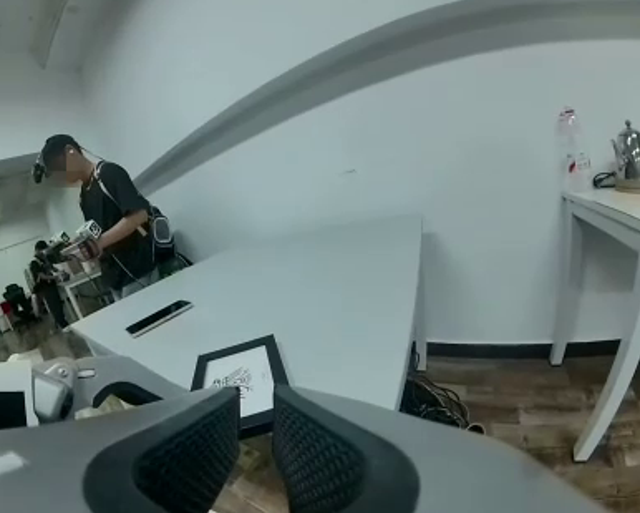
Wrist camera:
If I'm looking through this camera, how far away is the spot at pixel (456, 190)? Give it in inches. 38in
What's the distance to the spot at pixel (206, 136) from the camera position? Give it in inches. 54in
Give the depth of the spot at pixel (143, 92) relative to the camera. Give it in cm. 131cm
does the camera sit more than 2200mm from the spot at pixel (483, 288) no
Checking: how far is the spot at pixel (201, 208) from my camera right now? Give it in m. 1.61m
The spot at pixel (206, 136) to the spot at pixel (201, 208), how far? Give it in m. 0.49m
